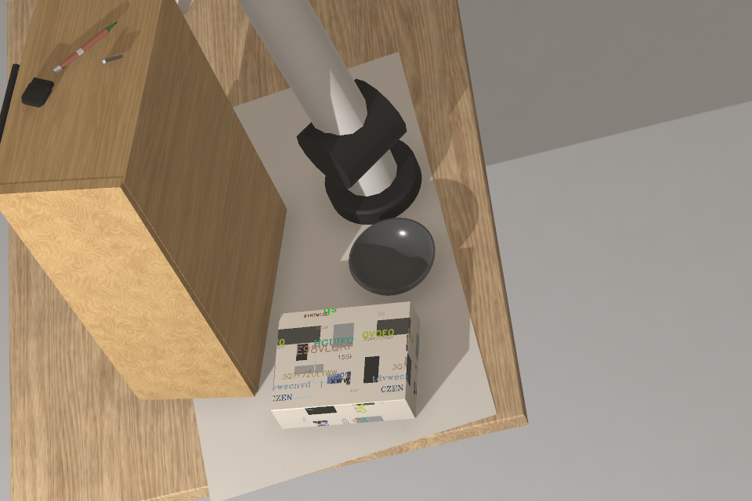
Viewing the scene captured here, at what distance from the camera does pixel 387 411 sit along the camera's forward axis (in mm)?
2926

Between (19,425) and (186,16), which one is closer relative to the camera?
(19,425)

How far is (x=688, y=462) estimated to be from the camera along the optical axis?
355.0cm

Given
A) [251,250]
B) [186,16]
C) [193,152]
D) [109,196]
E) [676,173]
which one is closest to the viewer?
[109,196]

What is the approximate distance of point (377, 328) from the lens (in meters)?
2.97

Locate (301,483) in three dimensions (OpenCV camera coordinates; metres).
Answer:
(-0.128, 0.404, 3.722)

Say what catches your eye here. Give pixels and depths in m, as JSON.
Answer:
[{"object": "pen", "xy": [83, 48], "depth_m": 2.729}, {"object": "box", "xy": [346, 365], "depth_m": 2.949}]

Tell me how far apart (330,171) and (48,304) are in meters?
0.49

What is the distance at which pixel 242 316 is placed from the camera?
298.3 cm

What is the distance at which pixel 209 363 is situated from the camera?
2958mm

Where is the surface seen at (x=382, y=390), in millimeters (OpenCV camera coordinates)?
(9, 190, 2913)

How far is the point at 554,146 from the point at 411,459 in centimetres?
67.3

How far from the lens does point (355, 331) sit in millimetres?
2976

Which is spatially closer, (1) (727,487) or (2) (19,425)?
(2) (19,425)

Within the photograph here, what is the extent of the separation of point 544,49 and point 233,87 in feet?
3.06

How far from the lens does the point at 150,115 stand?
2.69 meters

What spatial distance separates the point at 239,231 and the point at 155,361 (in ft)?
0.70

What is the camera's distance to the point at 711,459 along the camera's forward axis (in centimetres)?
354.1
